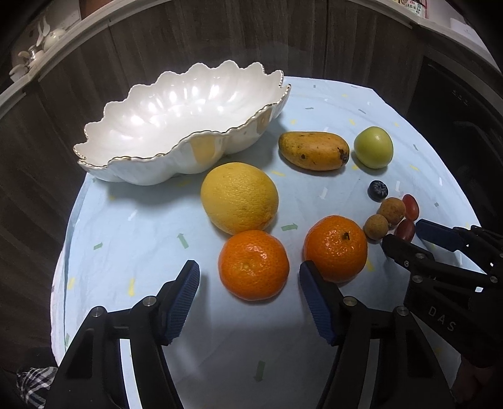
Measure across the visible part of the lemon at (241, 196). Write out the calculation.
True span ≈ 5.3 cm
Edges: (202, 203), (277, 191)
Apparent span = √((277 − 202)² + (203 − 191)²) = 76 px
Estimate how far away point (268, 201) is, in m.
0.128
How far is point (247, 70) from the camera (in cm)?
24.7
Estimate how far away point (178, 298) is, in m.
0.080
